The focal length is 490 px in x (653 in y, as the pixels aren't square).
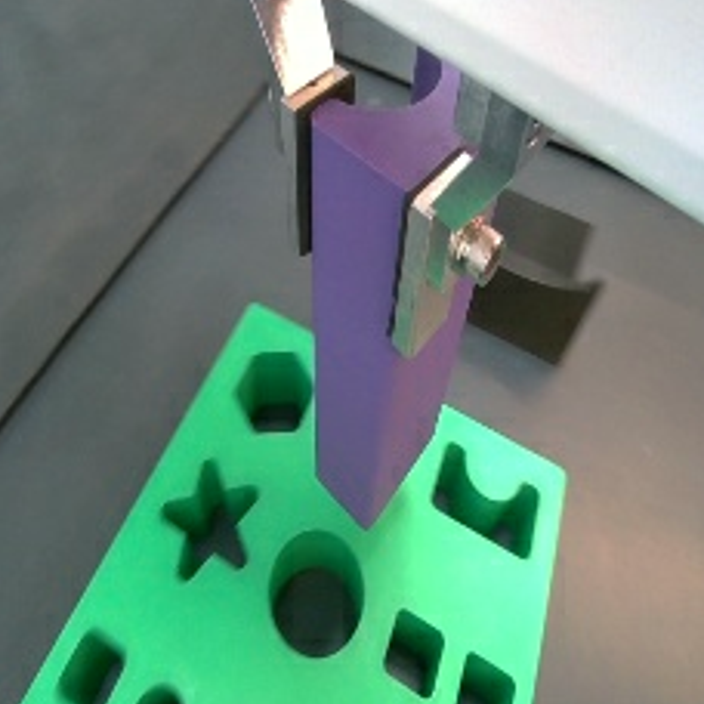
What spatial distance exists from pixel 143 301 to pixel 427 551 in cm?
28.3

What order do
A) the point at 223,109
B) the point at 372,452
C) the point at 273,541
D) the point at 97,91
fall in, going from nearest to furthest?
the point at 372,452
the point at 273,541
the point at 97,91
the point at 223,109

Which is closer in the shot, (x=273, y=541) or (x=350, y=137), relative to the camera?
(x=350, y=137)

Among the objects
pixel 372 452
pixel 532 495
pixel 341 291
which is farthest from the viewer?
pixel 532 495

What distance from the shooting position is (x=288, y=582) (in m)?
0.307

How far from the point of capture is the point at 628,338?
433 mm

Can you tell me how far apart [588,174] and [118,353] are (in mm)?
493

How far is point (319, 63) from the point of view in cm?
13.4

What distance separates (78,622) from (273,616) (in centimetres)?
10.6

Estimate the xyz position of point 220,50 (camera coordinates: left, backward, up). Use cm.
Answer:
(14.1, -51.9, 24.3)

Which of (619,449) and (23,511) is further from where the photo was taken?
(619,449)

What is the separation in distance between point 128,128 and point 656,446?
19.20 inches

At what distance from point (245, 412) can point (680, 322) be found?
391 millimetres

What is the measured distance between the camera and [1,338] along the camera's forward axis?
0.341 m

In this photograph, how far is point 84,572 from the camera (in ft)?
0.989

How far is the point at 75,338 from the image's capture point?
384mm

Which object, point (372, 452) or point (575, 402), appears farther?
point (575, 402)

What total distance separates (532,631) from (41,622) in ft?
0.956

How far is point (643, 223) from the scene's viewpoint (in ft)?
1.659

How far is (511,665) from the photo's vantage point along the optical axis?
25.3 cm

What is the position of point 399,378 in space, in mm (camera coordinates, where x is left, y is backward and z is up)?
(-16, -167, -7)

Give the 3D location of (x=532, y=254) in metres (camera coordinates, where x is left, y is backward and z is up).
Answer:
(-0.167, -0.456, 0.068)

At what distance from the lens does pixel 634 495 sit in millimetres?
361
